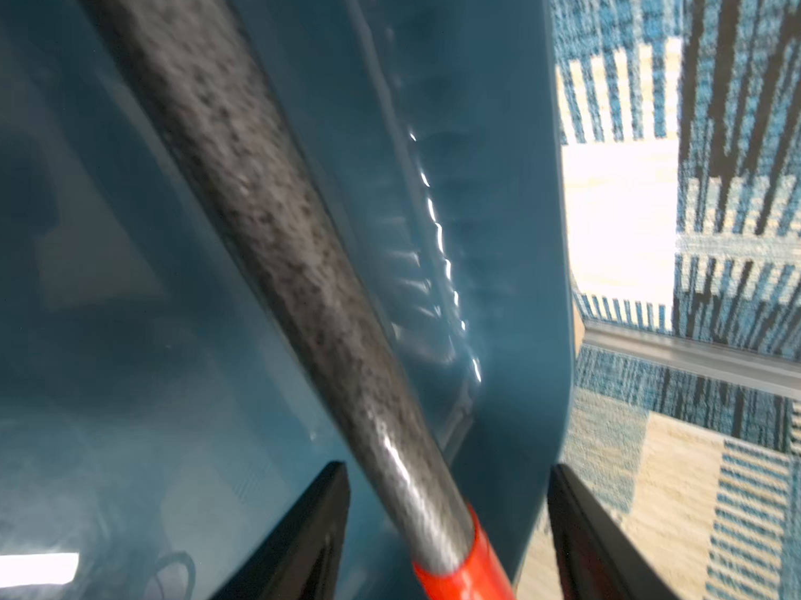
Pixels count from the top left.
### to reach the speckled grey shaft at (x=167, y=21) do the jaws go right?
No

